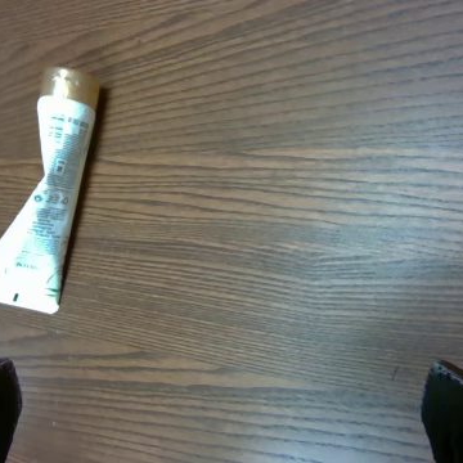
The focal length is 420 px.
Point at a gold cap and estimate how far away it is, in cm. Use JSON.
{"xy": [70, 84], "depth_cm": 33.8}
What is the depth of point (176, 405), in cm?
32.9
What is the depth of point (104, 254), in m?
0.367
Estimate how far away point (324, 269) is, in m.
0.288
